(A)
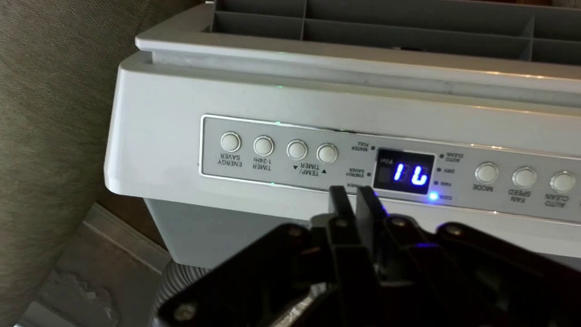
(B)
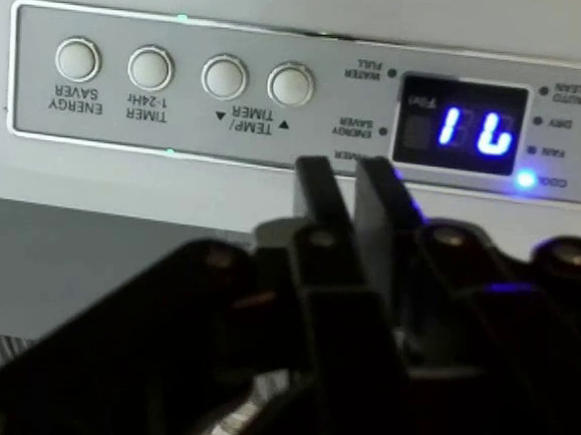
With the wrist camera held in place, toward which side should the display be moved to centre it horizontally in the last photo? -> left
